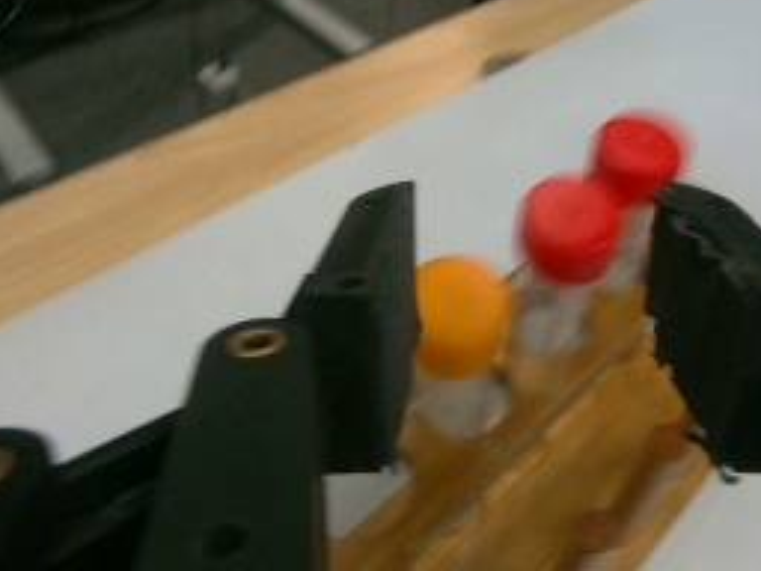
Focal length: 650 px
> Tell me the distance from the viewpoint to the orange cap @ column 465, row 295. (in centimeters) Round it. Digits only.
12
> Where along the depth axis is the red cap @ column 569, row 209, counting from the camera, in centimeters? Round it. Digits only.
13
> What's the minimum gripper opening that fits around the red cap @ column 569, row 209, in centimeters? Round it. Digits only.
2
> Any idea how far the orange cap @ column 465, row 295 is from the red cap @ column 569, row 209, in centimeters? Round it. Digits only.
3
